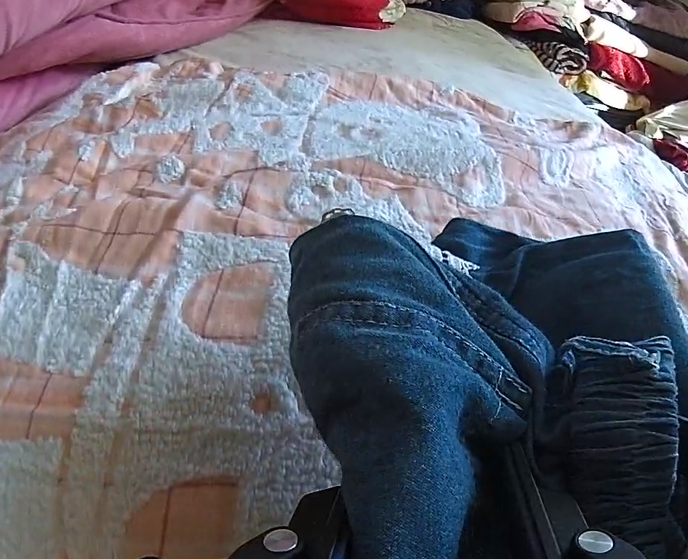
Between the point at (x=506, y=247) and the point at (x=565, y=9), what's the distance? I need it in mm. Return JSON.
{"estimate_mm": 1635}

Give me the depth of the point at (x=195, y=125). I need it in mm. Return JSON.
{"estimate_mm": 370}

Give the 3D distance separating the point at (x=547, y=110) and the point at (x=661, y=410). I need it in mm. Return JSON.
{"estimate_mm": 699}

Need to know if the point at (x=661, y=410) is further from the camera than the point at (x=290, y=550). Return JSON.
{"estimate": true}

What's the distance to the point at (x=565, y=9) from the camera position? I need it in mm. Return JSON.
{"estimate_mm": 1297}

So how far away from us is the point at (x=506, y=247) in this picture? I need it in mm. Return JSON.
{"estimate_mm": 204}

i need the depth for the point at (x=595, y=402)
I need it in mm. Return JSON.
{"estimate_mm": 114}

